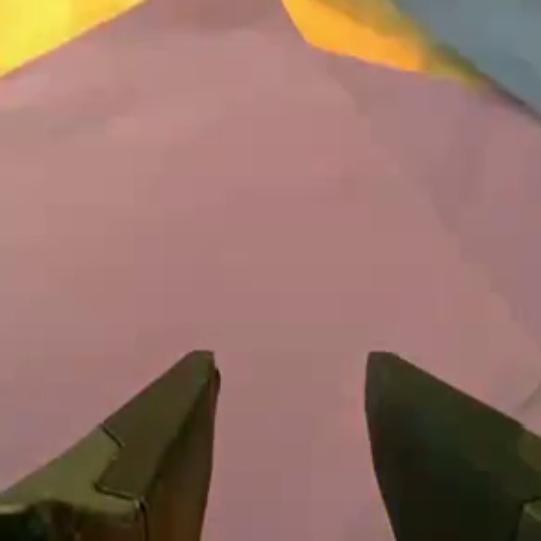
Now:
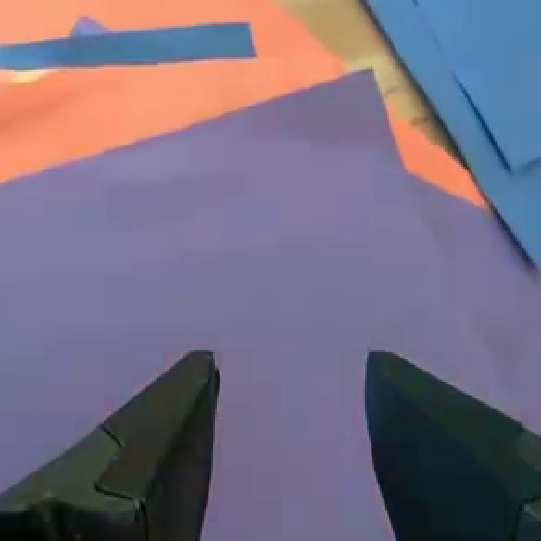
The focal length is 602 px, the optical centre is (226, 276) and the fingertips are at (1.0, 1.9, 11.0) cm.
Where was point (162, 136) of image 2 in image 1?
[42, 58]
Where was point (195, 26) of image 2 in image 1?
out of view
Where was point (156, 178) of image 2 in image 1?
[44, 102]
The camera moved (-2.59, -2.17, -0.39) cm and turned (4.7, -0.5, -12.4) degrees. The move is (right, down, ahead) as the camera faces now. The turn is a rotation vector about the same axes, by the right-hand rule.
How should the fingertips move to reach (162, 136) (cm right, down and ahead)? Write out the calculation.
In image 1: (42, 58)
Lens distortion: small
Without the rotation = (42, 58) rotated by (-4.7, 0.5, 12.4) degrees = (97, 80)
Disparity in x = 97 − 162 = -65 px
Pixels from centre = 97 − 226 = -129 px
Depth = (focal length × move right − pixels from centre × move ahead) ÷ disparity = (602 × (-2.59) − (-129) × (-0.39)) ÷ (-65) = (-1559.18 − 50.31) ÷ (-65) = -1609.49 ÷ (-65) = 24.8 cm
Right of the camera = (x − centre x) × depth ÷ focal length = (162 − 226) × 24.8 ÷ 602 = -2.6 cm
Down from the camera = (y − centre y) × depth ÷ focal length = (136 − 276) × 24.8 ÷ 602 = -5.8 cm
From the fingertips = (right, down, depth) − fingertips = (-2.6, -5.8, 24.8) − (1.0, 1.9, 11.0) = (-3.6, -7.7, 13.8) cm
Between the fingers? no
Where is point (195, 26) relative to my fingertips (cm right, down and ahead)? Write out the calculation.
In image 1: out of view, so can't triangulate
Estimated depth ≈ 26.2 cm
Right of the camera = (x − centre x) × depth ÷ focal length = (195 − 226) × 26.2 ÷ 602 = -1.3 cm
Down from the camera = (y − centre y) × depth ÷ focal length = (26 − 276) × 26.2 ÷ 602 = -10.9 cm
From the fingertips = (right, down, depth) − fingertips = (-1.3, -10.9, 26.2) − (1.0, 1.9, 11.0) = (-2.3, -12.8, 15.2) cm
Between the fingers? no
